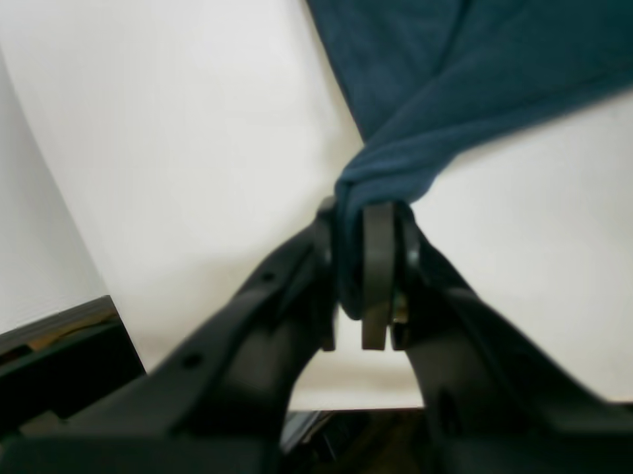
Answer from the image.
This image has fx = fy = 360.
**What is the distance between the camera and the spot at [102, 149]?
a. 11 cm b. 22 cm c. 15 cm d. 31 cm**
d

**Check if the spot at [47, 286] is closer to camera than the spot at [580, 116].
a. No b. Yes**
a

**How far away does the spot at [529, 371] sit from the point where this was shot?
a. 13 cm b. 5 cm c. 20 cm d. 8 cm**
b

